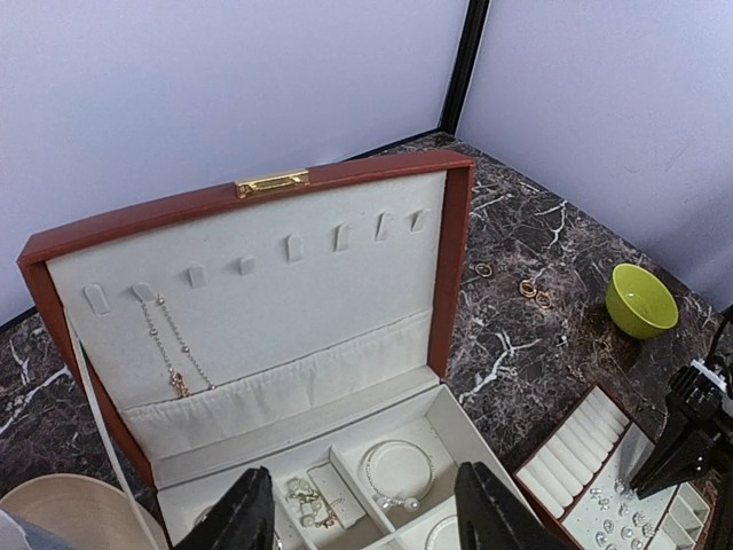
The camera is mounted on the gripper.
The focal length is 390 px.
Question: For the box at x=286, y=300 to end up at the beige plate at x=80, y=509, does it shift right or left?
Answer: Left.

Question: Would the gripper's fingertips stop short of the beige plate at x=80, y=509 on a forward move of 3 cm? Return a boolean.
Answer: True

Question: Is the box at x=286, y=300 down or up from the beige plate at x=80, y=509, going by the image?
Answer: Up.

